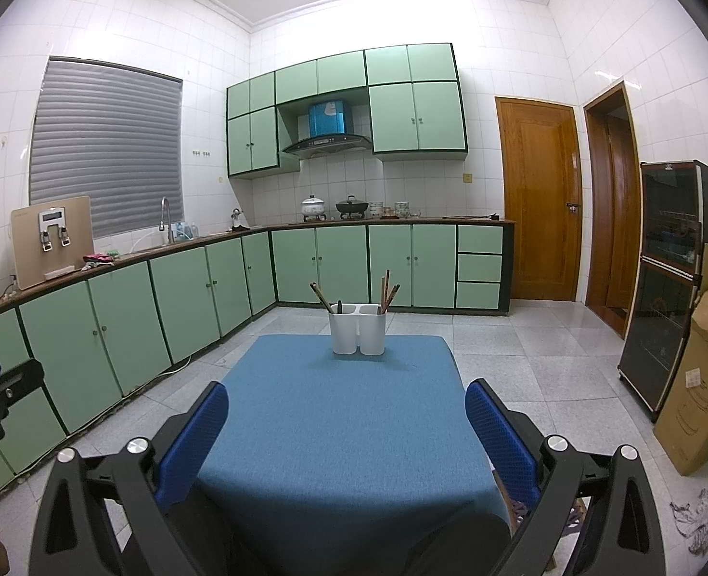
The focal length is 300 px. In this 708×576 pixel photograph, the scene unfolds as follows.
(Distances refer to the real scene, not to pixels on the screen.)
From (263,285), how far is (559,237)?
2932mm

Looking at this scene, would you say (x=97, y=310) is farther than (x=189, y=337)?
No

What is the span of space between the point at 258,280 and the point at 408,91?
2.112 m

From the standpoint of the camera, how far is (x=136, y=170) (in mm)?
1702

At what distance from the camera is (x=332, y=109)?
2.432 meters

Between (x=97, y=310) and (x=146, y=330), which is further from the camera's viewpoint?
(x=146, y=330)

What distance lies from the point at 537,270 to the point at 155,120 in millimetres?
3782

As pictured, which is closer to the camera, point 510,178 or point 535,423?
point 535,423

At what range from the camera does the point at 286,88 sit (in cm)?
233.2

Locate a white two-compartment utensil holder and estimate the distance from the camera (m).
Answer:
(357, 329), 0.782 m

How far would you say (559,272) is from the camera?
98.27 inches

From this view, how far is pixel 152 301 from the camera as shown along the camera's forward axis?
1.458 m

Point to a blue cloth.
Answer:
[342,432]

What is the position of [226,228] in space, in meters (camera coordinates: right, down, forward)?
(-1.312, -0.620, 2.816)

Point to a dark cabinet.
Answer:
(669, 283)

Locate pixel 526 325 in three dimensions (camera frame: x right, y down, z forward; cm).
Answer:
(138.2, 28.5, 206.2)

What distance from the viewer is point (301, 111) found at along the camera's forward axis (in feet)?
8.693

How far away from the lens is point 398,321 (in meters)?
2.340

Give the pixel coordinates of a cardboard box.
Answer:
[698,389]

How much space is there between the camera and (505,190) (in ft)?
8.089

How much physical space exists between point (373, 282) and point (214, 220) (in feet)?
5.471
